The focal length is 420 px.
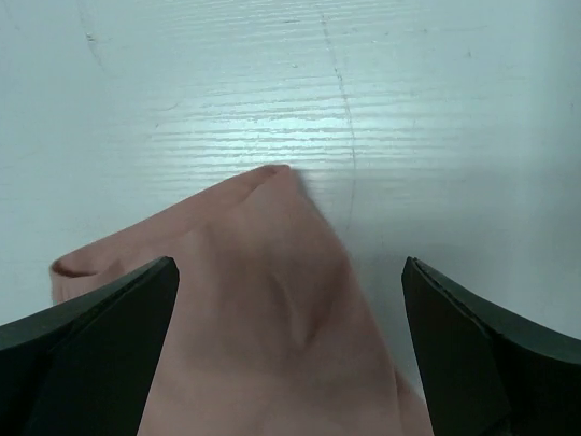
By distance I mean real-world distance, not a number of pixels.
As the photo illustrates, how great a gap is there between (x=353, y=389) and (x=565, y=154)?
159 millimetres

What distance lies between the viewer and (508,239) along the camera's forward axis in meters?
0.204

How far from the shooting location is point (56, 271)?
0.232m

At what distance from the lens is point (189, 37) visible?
213 millimetres

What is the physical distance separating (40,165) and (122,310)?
0.530 ft

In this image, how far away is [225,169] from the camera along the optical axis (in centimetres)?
21.7

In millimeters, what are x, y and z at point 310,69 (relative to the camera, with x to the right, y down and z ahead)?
(10, -73, 208)

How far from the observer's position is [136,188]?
22.4 centimetres

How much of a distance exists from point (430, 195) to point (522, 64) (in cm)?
7.5

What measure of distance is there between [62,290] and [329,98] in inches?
6.89

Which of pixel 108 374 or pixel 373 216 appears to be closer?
pixel 108 374

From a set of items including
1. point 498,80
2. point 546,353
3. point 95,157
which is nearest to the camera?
point 546,353

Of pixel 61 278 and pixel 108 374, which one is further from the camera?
pixel 61 278

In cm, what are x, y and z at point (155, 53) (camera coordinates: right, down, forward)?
(-6.8, -8.4, 21.6)

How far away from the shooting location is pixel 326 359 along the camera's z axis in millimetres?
221

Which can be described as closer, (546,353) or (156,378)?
(546,353)

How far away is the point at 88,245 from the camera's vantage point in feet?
0.753

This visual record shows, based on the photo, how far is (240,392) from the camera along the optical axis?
0.748 ft

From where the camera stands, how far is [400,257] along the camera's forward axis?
21.1 centimetres

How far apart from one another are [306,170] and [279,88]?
43 mm

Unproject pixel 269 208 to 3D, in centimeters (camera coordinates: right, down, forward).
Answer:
(-1.0, -0.5, 21.4)

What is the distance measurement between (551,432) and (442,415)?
0.163 feet

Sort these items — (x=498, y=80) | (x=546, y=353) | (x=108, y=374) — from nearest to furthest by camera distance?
(x=546, y=353)
(x=108, y=374)
(x=498, y=80)
